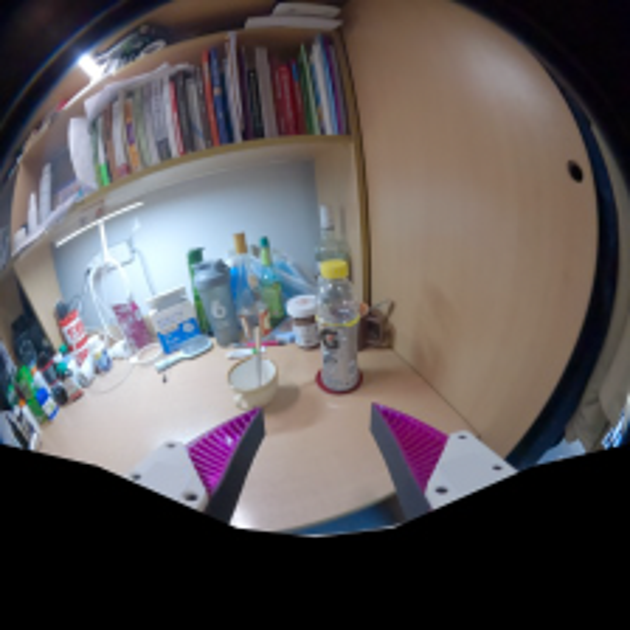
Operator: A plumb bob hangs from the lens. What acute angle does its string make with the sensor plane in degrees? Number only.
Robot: 28
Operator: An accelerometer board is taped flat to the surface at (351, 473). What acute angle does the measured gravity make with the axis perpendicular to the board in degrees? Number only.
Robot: 0
